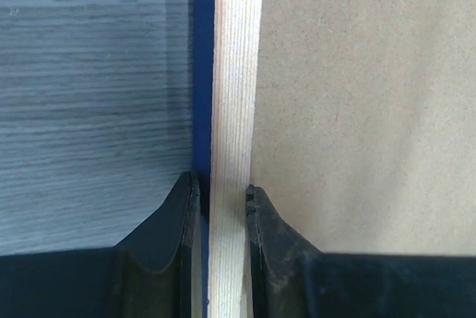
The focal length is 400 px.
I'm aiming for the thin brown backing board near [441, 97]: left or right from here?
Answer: right
